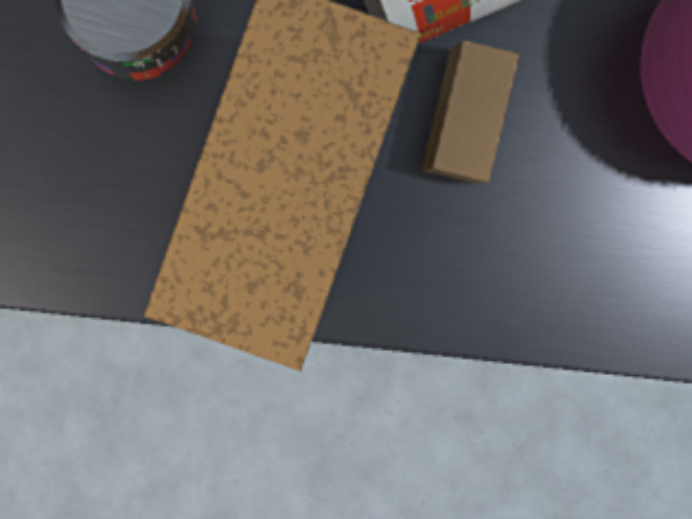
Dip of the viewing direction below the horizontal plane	84°
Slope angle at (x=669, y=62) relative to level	89°
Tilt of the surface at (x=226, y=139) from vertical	90°
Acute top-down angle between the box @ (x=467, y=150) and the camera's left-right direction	76°
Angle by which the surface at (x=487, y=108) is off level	0°
